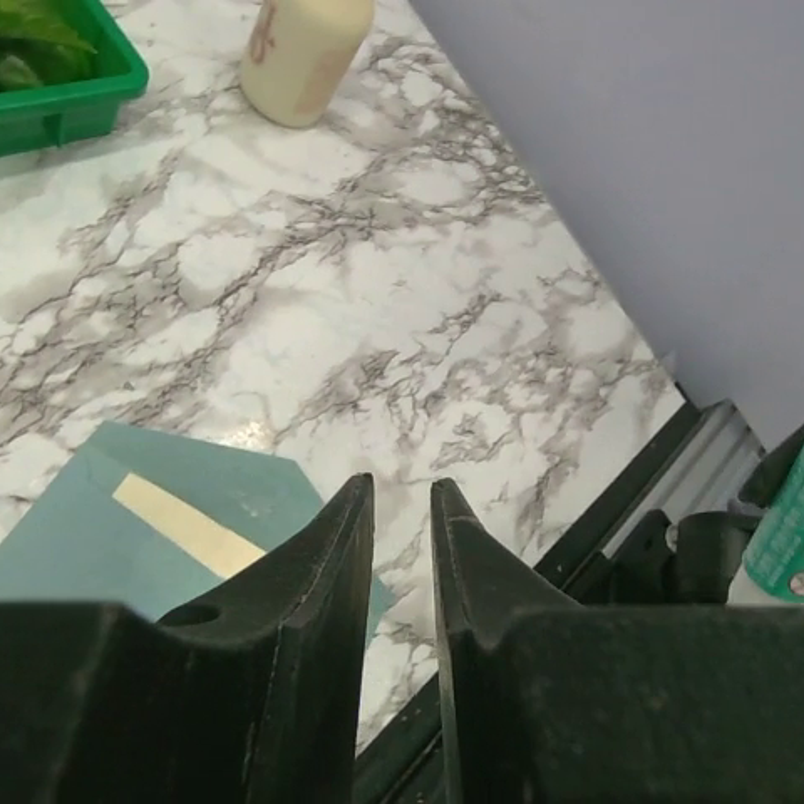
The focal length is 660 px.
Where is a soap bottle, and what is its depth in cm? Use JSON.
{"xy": [304, 42], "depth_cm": 48.6}
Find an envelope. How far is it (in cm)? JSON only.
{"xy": [151, 515], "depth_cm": 39.4}
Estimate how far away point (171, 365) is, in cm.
43.5
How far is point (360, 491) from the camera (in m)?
0.133
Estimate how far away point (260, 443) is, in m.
0.449
